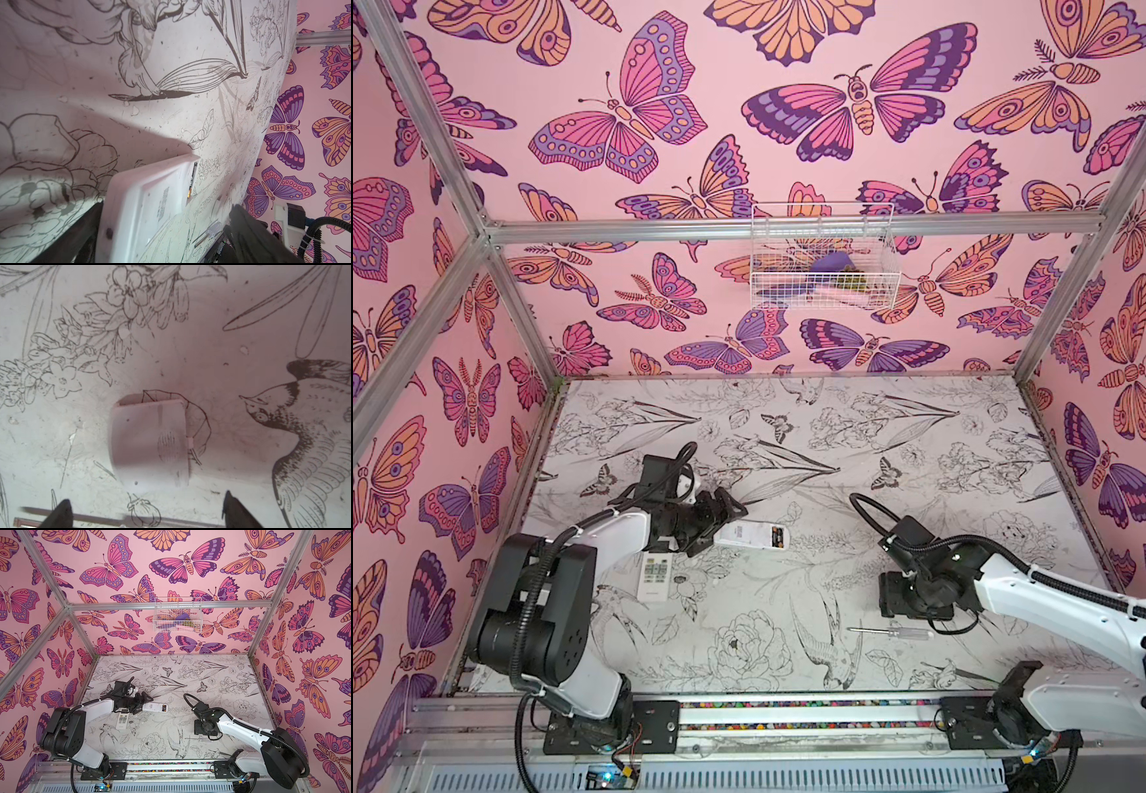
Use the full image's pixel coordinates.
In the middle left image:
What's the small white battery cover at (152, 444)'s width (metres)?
0.049

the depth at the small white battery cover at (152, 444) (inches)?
4.8

